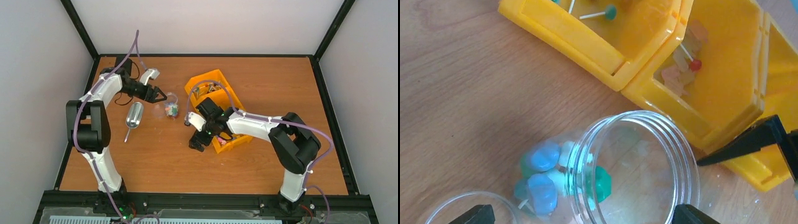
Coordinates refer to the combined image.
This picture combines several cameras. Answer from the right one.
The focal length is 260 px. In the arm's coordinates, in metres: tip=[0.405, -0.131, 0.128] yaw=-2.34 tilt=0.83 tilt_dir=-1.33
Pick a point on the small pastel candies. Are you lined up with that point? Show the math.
Small pastel candies: at (543, 189)
Where the gripper would land if it went straight down: (506, 206)
Gap right in the picture ≈ 0.007 m
Gap up in the picture ≈ 0.011 m
Picture right, in the arm's axes = (cos(yaw), sin(yaw)) = (cos(-2.34), sin(-2.34)) = (-0.696, -0.718)
Picture up, in the arm's axes = (-sin(yaw), cos(yaw)) = (0.718, -0.696)
Move = gap right × picture right + gap up × picture up = 0.007 × (-0.696, -0.718) + 0.011 × (0.718, -0.696) = (0.003, -0.013) m
Target = tip + move = (0.405, -0.131) + (0.003, -0.013) = (0.408, -0.144) m
Length of the move = √(0.003² + (-0.013)²) = 0.013 m
Lined up (within 0.02 m)? 0.013 < 0.02, so yes
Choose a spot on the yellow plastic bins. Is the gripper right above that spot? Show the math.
Yellow plastic bins: at (571, 36)
Where the gripper would land if it went straight down: (506, 206)
Gap right in the picture ≈ 0.031 m
Gap up in the picture ≈ 0.128 m
Picture right, in the arm's axes = (cos(yaw), sin(yaw)) = (cos(-2.34), sin(-2.34)) = (-0.696, -0.718)
Picture up, in the arm's axes = (-sin(yaw), cos(yaw)) = (0.718, -0.696)
Move = gap right × picture right + gap up × picture up = 0.031 × (-0.696, -0.718) + 0.128 × (0.718, -0.696) = (0.070, -0.111) m
Target = tip + move = (0.405, -0.131) + (0.070, -0.111) = (0.475, -0.242) m
Length of the move = √(0.070² + (-0.111)²) = 0.131 m
Lined up (within 0.02 m)? 0.131 ≥ 0.02, so no
